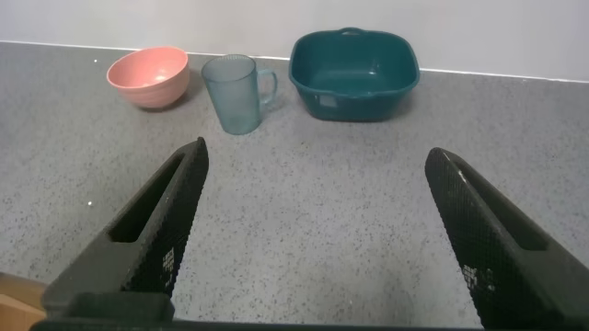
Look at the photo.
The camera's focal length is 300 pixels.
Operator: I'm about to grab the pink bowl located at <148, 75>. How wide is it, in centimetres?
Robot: 14.1 cm.
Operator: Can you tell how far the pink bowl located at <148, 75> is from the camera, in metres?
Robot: 0.599 m.
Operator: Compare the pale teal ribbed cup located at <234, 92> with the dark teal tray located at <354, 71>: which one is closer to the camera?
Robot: The pale teal ribbed cup.
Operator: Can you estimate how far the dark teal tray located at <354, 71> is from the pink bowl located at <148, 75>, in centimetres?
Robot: 41.6 cm.
